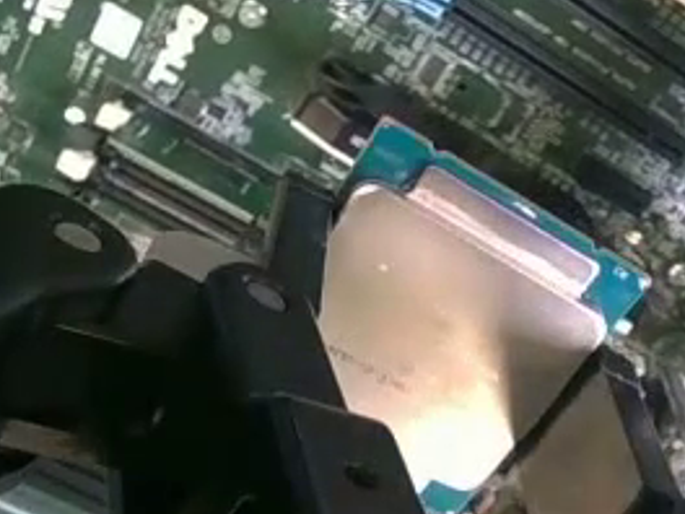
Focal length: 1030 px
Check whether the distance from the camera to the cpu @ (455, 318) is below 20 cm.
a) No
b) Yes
b) Yes
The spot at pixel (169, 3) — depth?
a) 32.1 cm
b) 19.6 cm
a) 32.1 cm
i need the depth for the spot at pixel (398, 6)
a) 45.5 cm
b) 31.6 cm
b) 31.6 cm
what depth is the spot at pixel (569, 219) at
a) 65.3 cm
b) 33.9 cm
b) 33.9 cm
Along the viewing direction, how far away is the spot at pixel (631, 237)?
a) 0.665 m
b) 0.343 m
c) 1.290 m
b) 0.343 m
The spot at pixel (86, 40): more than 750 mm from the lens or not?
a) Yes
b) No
b) No
